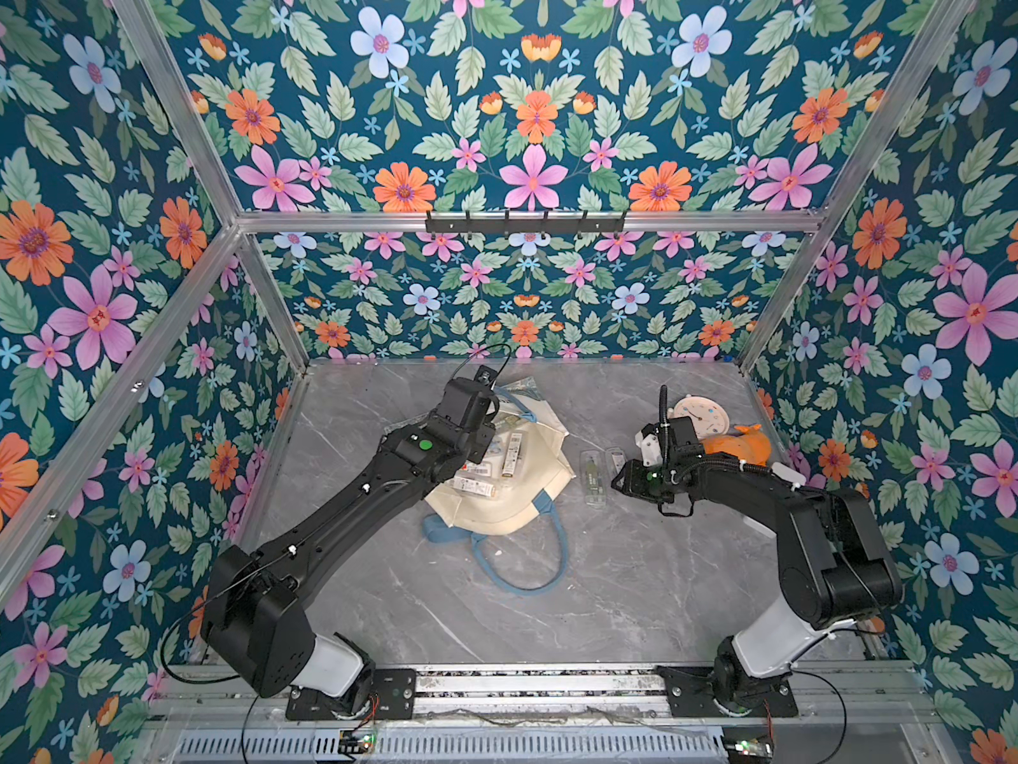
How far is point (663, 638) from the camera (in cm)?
81.6
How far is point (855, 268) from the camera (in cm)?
89.1
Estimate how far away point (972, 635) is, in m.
0.681
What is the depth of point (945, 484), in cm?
72.3
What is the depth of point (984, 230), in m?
0.654
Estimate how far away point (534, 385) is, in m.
1.039
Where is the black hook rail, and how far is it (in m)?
(469, 226), 0.940 m
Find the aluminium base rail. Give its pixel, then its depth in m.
(441, 698), 0.772 m
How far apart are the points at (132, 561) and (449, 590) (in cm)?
51.1
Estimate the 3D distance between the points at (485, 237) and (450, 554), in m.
0.660
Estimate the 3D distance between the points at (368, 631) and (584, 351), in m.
0.827
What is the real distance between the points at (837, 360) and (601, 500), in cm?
55.3
